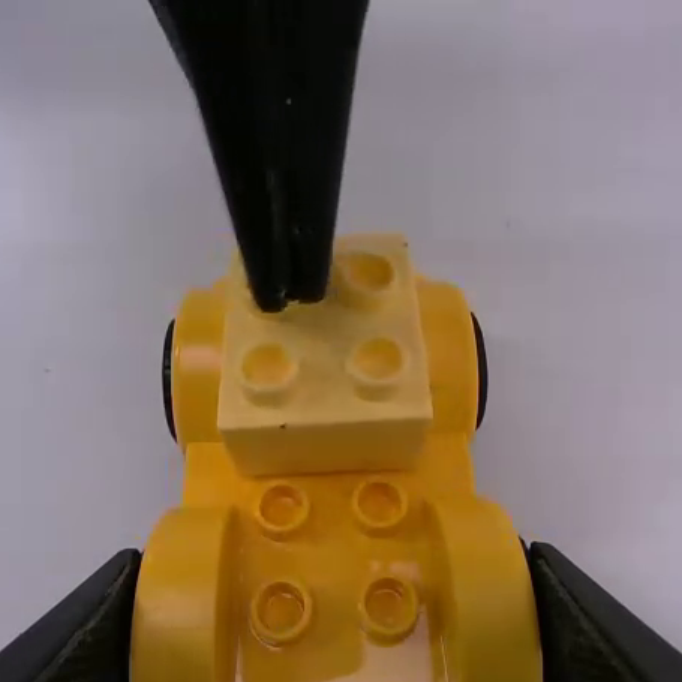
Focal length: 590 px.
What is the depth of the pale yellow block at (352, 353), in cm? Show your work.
Physical size: about 3.0 cm
Edge pixels: (221, 358), (426, 351)
Size in the image = sqrt((426 - 221)^2 + (358 - 351)^2) = 205 px
Depth = focal length * physical size / size in the image = 590 * 3.0 / 205 = 8.6 cm
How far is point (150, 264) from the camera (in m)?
0.159
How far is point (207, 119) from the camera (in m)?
0.066
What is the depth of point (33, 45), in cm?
23.1
